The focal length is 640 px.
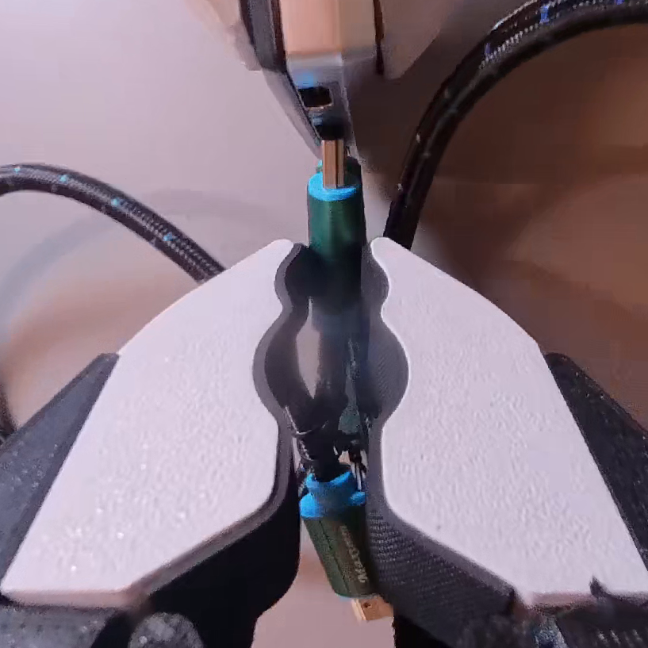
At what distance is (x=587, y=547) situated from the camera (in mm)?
69

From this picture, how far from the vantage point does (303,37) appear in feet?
0.277

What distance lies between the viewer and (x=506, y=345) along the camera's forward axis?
97mm

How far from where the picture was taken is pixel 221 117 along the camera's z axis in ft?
0.605

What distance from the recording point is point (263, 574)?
0.075m

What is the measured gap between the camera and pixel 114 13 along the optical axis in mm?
184
